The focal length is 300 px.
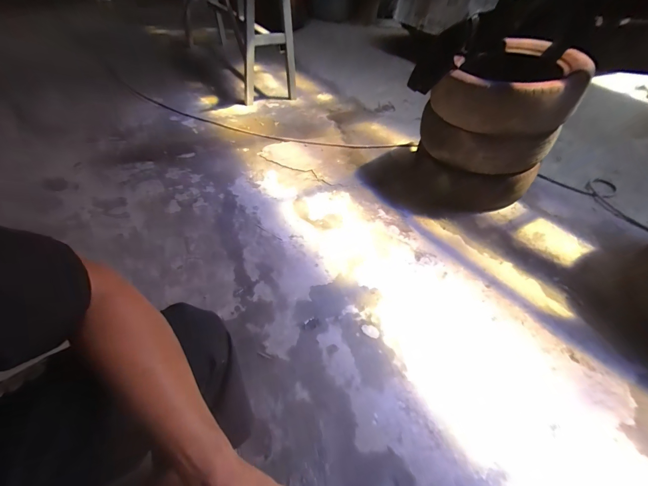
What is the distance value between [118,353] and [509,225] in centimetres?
144.2

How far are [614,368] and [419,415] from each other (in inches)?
25.00

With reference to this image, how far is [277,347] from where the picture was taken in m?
0.87

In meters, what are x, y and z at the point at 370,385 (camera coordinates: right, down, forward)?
(0.126, 0.389, 0.809)

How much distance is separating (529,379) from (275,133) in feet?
5.79

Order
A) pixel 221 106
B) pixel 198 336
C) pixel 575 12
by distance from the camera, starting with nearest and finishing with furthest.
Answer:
1. pixel 198 336
2. pixel 575 12
3. pixel 221 106

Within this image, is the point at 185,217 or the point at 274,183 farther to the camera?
the point at 274,183

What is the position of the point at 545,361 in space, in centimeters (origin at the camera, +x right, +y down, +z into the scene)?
(67.7, 36.2, 90.7)

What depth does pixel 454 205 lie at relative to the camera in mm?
1338

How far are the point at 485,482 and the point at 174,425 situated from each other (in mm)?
734

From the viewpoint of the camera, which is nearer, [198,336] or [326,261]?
[198,336]

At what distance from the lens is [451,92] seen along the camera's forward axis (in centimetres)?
111.7

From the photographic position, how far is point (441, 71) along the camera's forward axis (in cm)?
120.6

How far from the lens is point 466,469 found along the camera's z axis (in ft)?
2.26

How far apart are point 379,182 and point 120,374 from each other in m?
1.35

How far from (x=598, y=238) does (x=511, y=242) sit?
0.39 meters

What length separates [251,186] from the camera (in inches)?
55.25

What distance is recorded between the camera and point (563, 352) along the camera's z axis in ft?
3.00

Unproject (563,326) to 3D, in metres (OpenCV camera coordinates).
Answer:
(0.801, 0.278, 0.989)

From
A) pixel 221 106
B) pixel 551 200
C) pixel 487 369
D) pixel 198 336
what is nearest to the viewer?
pixel 198 336

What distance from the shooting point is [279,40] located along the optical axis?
1.79 m

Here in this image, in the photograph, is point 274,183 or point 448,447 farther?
point 274,183

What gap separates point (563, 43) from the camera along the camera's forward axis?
120.0 cm
